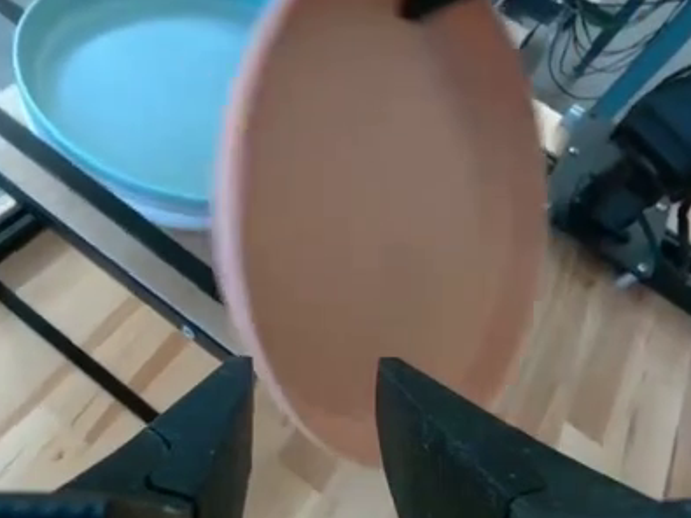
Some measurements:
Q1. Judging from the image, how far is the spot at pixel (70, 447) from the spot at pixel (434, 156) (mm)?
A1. 275

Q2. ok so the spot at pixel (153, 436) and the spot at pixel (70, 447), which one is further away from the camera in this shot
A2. spot at pixel (70, 447)

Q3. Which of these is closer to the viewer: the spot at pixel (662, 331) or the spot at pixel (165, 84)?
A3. spot at pixel (165, 84)

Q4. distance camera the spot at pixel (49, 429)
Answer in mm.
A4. 329

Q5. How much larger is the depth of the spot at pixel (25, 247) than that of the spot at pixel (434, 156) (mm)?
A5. 150

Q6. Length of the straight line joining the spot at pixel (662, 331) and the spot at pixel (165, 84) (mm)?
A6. 511

